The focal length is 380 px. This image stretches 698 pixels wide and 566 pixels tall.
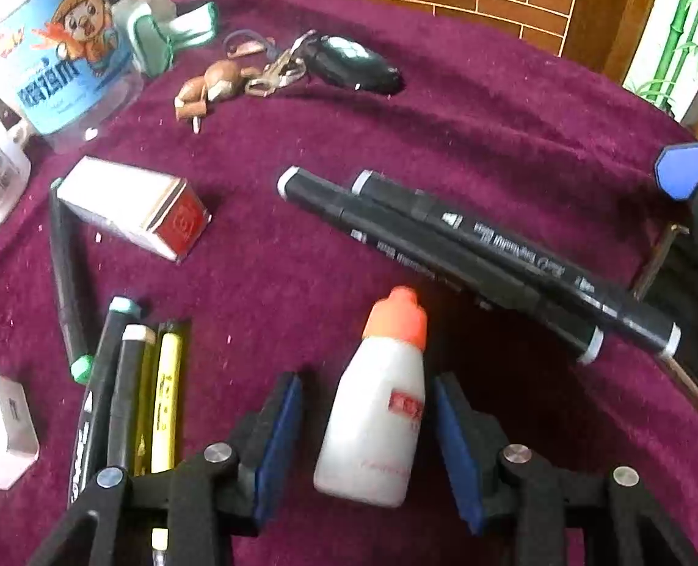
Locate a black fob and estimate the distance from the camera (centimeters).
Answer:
(354,61), 20.1 centimeters

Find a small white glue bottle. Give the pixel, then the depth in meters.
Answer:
(375,412), 0.097 meters

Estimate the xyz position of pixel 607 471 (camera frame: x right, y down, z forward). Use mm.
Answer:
(96, 71, 102)

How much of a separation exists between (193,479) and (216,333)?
0.083 metres

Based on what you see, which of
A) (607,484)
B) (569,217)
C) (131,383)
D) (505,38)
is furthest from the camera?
(505,38)

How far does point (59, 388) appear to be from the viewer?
140 mm

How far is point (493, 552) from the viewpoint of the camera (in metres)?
0.097

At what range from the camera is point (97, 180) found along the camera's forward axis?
0.524ft

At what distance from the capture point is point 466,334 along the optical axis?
5.28 inches

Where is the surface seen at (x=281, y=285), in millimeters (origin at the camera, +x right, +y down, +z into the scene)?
(-28, 1, 152)

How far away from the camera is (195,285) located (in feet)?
0.515

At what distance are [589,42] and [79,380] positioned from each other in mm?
917

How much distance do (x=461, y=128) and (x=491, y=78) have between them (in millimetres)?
53

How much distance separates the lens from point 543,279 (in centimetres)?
12.2

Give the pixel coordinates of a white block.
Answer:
[0,430]

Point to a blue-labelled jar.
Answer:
[61,58]

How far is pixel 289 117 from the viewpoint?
201mm

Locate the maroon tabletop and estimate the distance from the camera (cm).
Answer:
(494,119), 18.1 cm

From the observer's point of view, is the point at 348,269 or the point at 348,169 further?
the point at 348,169

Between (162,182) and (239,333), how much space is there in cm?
7.8

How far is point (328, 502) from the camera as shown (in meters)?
0.113

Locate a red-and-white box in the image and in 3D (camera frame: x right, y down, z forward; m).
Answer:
(134,208), at (-0.096, -0.033, 0.146)
